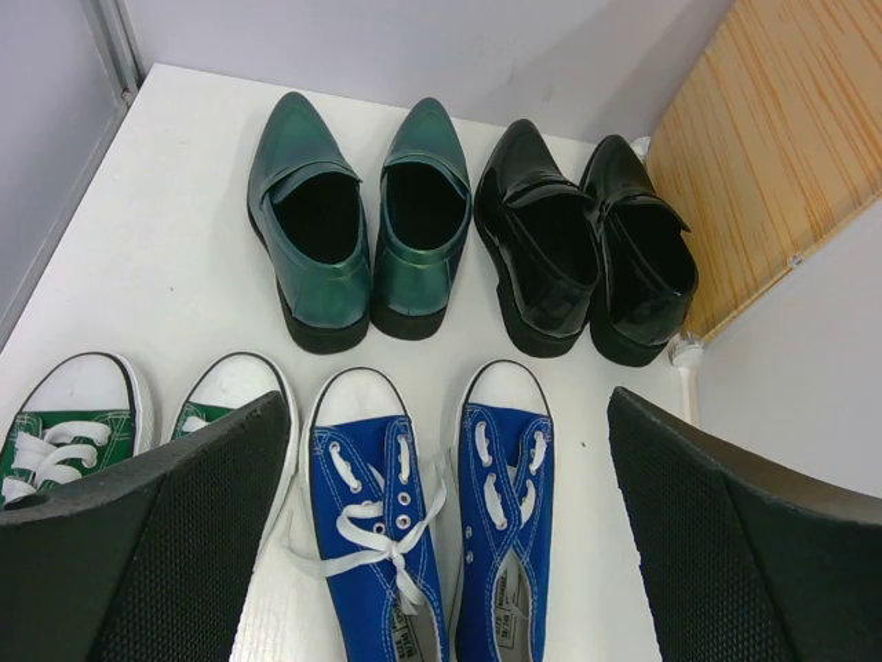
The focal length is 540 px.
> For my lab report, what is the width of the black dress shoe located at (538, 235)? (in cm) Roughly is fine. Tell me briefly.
Just about 10 cm.
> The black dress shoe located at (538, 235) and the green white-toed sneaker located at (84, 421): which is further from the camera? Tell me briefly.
The black dress shoe is further away.
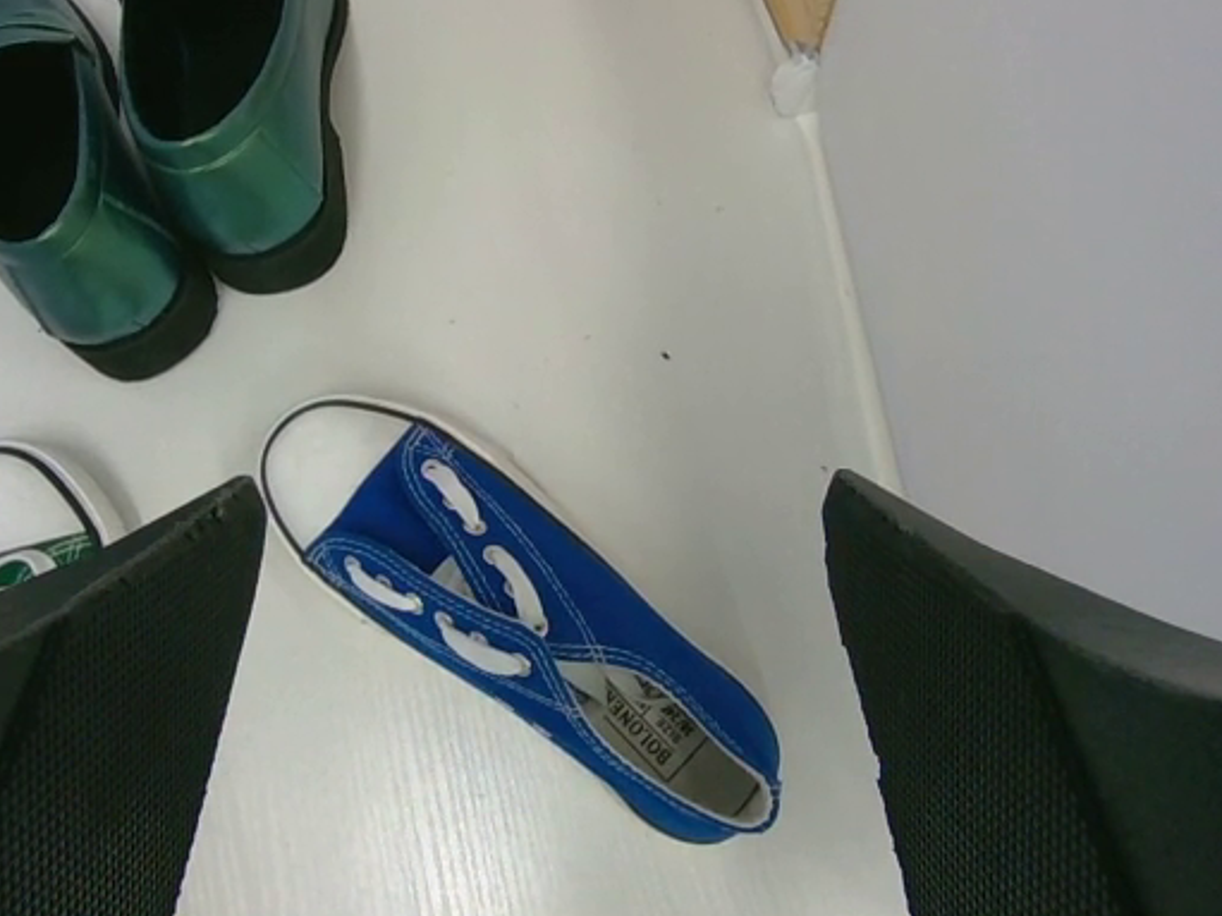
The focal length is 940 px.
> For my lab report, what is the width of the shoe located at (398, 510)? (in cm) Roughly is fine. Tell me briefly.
Just about 7 cm.
